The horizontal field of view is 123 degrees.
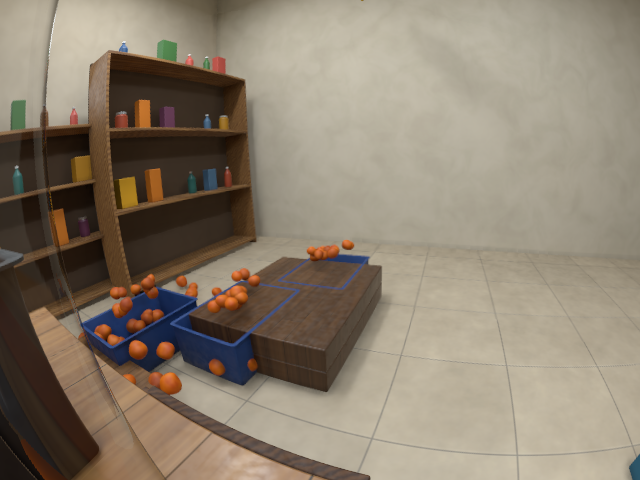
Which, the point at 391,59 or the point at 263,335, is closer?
the point at 263,335

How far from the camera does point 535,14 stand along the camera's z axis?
2094 millimetres

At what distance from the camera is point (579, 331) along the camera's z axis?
138.3 cm

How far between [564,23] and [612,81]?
2.875ft

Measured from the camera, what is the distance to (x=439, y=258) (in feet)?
9.84

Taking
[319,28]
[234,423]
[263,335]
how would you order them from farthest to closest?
[319,28] > [263,335] > [234,423]

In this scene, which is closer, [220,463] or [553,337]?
[220,463]

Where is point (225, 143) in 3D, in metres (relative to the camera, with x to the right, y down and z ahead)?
(-1.296, -1.324, 3.816)

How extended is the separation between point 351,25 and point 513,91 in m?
2.08

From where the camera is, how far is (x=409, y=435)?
38.71 inches

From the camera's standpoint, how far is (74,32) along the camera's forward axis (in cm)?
182.2

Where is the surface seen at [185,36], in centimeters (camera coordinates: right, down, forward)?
(-190.7, -288.6, 325.2)

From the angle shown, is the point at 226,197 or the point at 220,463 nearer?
the point at 220,463

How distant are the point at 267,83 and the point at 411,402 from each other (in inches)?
157.33

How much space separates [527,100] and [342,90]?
7.226 ft

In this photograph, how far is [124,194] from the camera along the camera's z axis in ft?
7.54

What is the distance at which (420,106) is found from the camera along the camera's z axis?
302.6 centimetres

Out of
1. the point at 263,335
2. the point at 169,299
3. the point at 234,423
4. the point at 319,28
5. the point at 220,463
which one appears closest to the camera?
the point at 220,463

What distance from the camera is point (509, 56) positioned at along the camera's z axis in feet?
7.95

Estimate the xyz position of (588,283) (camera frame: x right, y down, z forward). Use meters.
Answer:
(2.505, 0.406, 1.972)

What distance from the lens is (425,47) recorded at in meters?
2.79

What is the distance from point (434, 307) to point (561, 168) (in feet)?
7.67

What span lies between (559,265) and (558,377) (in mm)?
1962
